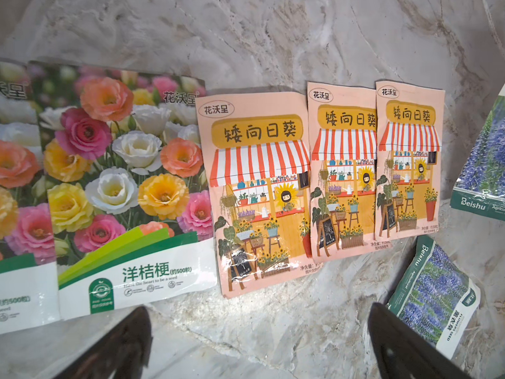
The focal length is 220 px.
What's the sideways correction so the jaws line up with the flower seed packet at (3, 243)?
0.177 m to the left.
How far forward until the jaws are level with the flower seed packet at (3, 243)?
Approximately 0.057 m.
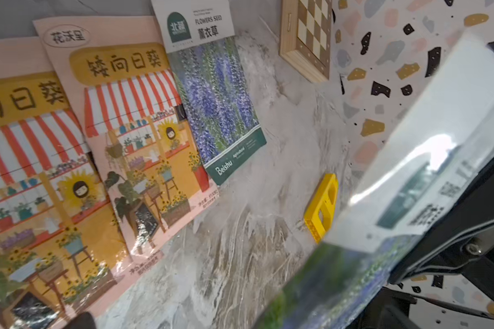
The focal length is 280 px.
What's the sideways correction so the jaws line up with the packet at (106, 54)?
0.097 m to the left.
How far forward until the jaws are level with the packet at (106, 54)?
Approximately 0.155 m.
